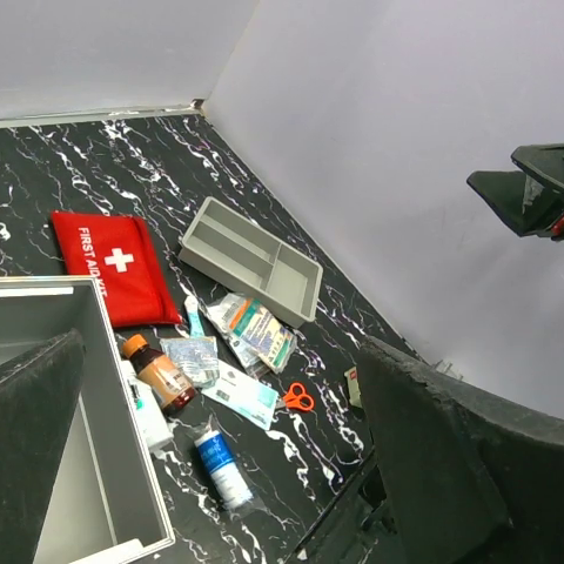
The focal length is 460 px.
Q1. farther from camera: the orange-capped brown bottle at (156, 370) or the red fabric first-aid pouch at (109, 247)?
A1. The red fabric first-aid pouch

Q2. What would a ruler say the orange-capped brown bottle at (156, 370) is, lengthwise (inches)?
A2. 4.0 inches

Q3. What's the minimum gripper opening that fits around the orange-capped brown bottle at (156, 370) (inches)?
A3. 1.4 inches

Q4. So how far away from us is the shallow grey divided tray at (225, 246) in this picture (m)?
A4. 0.743 meters

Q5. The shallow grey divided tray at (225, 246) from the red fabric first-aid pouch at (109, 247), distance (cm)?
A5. 20.1 centimeters

